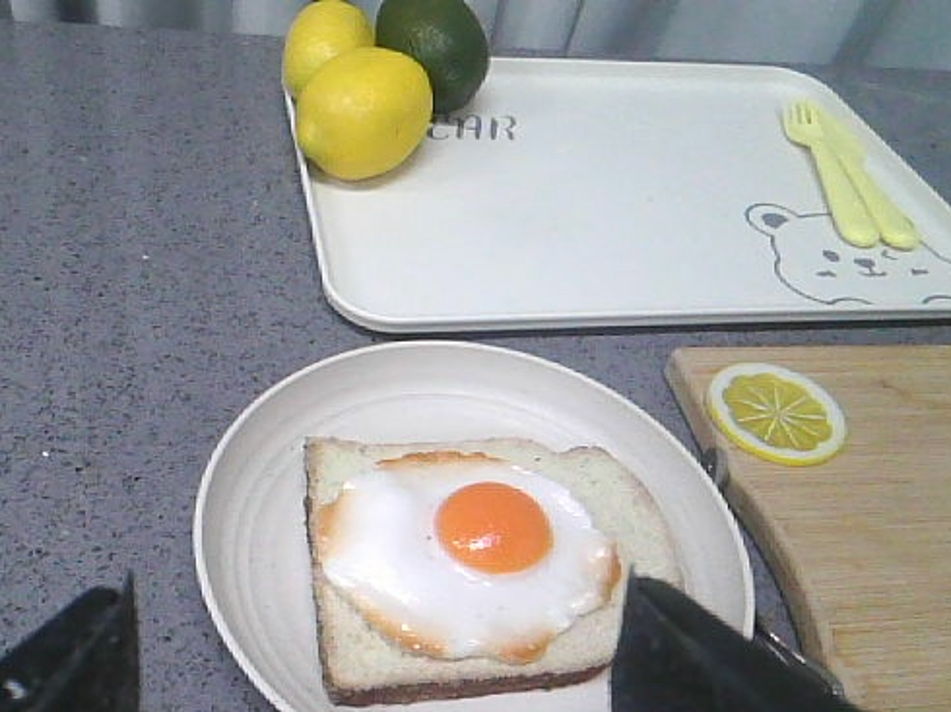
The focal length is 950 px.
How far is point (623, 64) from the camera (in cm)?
65.3
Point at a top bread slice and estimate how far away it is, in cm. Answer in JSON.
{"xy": [367, 670], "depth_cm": 30.7}
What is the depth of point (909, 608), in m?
0.351
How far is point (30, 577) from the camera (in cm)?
33.7
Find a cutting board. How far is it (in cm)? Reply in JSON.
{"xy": [872, 538], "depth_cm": 37.2}
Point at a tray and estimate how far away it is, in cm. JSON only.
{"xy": [600, 193], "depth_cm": 55.5}
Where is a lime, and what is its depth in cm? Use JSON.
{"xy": [437, 33], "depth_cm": 55.2}
